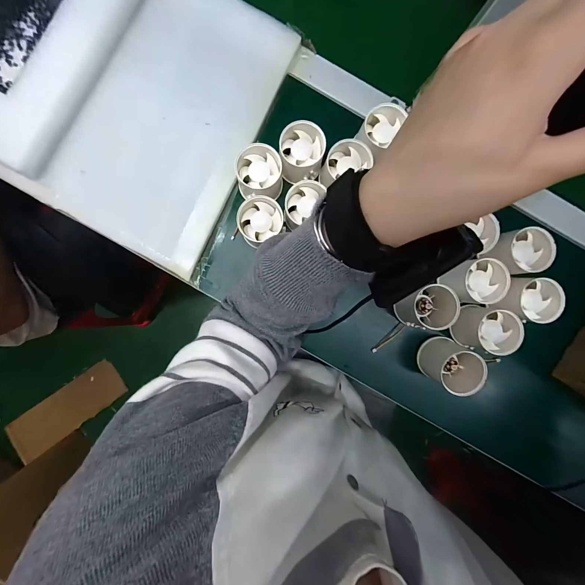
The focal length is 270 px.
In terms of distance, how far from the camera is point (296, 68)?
0.34 meters

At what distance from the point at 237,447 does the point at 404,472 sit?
0.20 meters

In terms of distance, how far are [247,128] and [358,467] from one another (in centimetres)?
40.0

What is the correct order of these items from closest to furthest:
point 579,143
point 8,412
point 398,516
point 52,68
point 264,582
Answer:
point 579,143 < point 264,582 < point 398,516 < point 52,68 < point 8,412

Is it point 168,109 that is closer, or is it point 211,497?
point 211,497

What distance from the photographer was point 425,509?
26.7 cm

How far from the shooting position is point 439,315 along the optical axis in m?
0.35

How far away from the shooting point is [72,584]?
120 millimetres

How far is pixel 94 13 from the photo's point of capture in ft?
0.97

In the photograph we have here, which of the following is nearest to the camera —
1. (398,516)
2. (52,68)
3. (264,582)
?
(264,582)

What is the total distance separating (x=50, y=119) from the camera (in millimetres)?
299

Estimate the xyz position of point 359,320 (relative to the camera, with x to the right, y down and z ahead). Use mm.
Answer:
(113, 46, 473)

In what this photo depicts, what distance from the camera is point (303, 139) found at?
30.9 centimetres

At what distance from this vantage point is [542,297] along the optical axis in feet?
1.10

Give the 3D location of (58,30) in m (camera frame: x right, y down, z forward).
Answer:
(-0.260, -0.292, 0.288)

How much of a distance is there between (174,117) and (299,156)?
168mm

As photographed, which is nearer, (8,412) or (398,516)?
(398,516)

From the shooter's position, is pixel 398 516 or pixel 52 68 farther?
pixel 52 68

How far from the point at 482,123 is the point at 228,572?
24.2cm

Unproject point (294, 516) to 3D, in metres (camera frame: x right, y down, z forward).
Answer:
(0.001, 0.150, 0.189)

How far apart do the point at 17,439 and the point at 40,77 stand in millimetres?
1324

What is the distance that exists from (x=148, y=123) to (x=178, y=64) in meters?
0.08

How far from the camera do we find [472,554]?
26.1 centimetres
